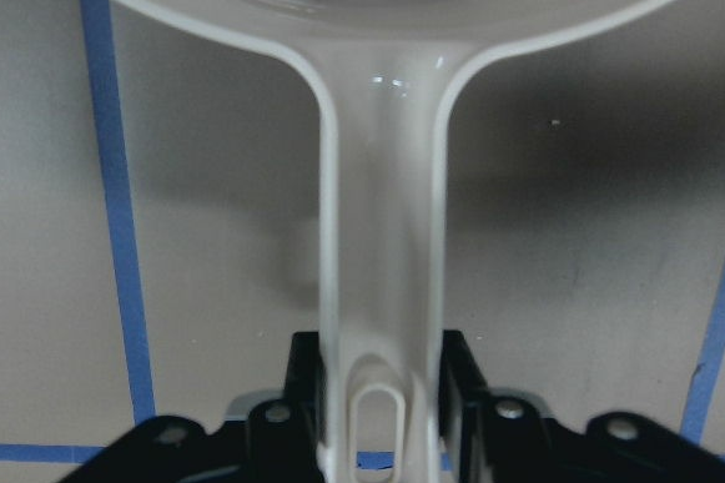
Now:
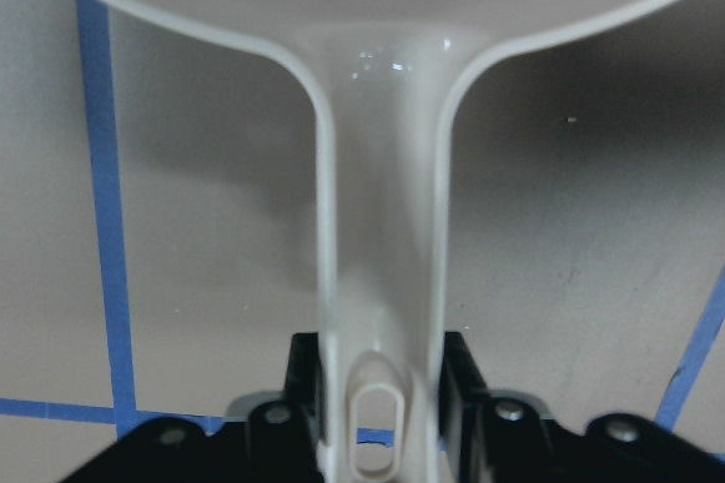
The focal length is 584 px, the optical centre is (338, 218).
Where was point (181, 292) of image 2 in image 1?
[197, 322]
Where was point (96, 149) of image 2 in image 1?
[110, 187]
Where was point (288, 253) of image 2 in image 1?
[298, 275]
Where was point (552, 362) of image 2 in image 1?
[569, 367]
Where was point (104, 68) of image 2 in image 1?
[114, 110]
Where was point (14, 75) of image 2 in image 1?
[32, 124]
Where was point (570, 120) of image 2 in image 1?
[555, 122]
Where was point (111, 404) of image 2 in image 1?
hidden
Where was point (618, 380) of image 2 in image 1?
[638, 381]
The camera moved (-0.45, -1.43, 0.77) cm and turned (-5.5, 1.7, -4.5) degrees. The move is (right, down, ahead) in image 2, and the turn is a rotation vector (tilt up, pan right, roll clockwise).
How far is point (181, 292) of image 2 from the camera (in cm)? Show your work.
Same point in image 1: (197, 322)
Lens distortion: small
With the camera's turn undone = (197, 322) rotated by (5.5, -1.7, 4.5) degrees = (175, 254)
Parallax in y = 254 - 292 = -38 px
Pixels from centre = 254 - 218 = 36 px
Depth = (focal length × move down - pixels from centre × move ahead) / parallax = (584 × (-1.43) - 36 × 0.77) / (-38) = (-835.12 - 27.72) / (-38) = -862.84 / (-38) = 22.7 cm
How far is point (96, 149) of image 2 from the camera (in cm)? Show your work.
Same point in image 1: (110, 187)
Lens distortion: small
With the camera's turn undone = (110, 187) rotated by (5.5, -1.7, 4.5) degrees = (93, 111)
Parallax in y = 111 - 149 = -38 px
Pixels from centre = 111 - 218 = -107 px
Depth = (focal length × move down - pixels from centre × move ahead) / parallax = (584 × (-1.43) - (-107) × 0.77) / (-38) = (-835.12 - (-82.39)) / (-38) = -752.73 / (-38) = 19.8 cm
